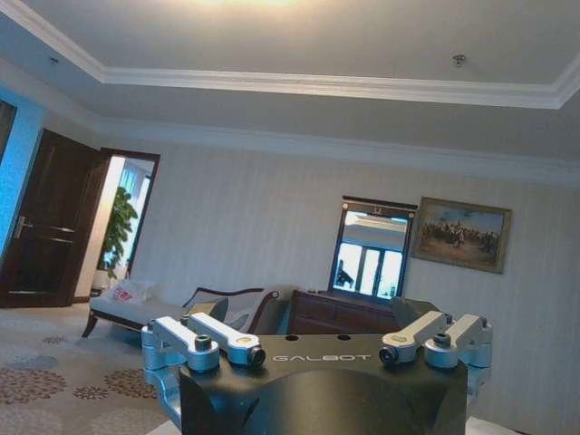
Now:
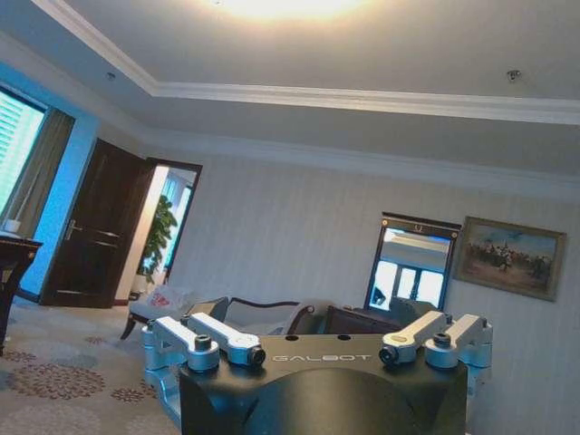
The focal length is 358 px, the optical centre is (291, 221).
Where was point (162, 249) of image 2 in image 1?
[123, 242]
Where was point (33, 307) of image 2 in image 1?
out of view
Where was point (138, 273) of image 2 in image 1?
[98, 268]
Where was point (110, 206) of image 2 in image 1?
[63, 200]
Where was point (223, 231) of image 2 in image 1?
[185, 221]
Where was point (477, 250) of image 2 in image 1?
[432, 229]
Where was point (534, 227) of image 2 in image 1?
[483, 205]
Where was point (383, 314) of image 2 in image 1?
[348, 295]
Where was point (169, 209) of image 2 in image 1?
[129, 201]
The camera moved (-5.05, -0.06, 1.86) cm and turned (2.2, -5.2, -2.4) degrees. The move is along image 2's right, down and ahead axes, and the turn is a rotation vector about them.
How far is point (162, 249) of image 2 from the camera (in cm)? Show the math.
Same point in image 1: (123, 242)
Lens distortion: small
Corrected for the turn = (123, 242) rotated by (-2.2, 5.2, 2.4) degrees = (160, 249)
Shift in x = 160 - 162 = -2 px, too small to triangulate
Depth by eye ~ 510.4 cm
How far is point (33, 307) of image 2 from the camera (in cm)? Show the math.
Same point in image 1: out of view, so can't triangulate
Depth by eye ~ 367.5 cm
